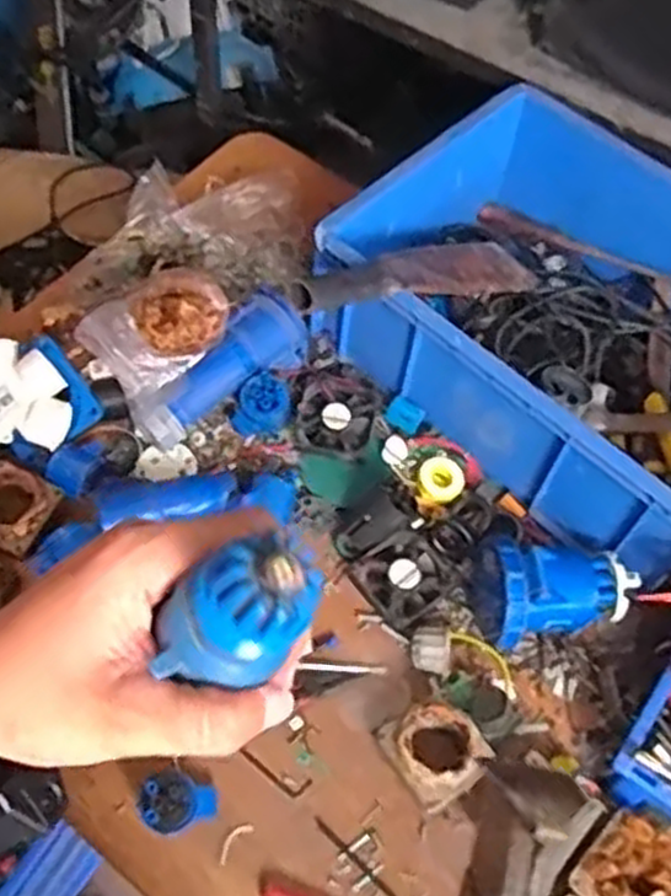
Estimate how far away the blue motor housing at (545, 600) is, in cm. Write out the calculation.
Endpoints: (470, 584), (641, 584)
Physical size ~ 16.2 cm
Apparent size = 641 - 470 = 171 px
Focal length ~ 920 px
Depth = focal length * physical size / apparent size = 920 * 16.2 / 171 = 87.2 cm
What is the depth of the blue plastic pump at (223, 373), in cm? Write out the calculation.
Endpoints: (134, 420), (301, 313)
Physical size ~ 21.1 cm
Apparent size = sqrt((301 - 134)**2 + (420 - 313)**2) = 198 px
Depth = focal length * physical size / apparent size = 920 * 21.1 / 198 = 98.0 cm
